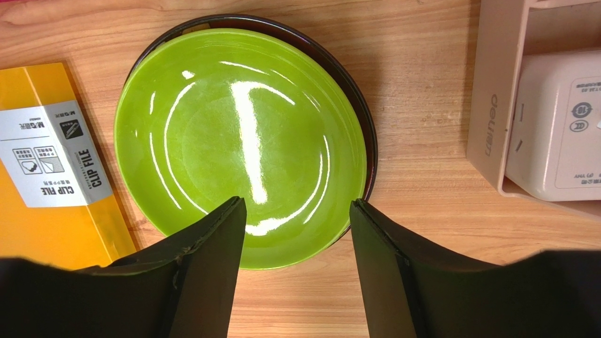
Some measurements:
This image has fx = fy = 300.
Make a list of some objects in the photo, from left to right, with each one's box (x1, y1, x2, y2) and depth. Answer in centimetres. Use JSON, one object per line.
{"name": "yellow clip file folder", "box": [0, 63, 135, 269], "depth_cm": 21.6}
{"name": "green plate", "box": [115, 29, 366, 269], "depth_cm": 18.3}
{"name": "dark brown plate", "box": [130, 14, 378, 200], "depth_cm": 15.0}
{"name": "white power adapter", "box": [506, 51, 601, 201], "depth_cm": 11.7}

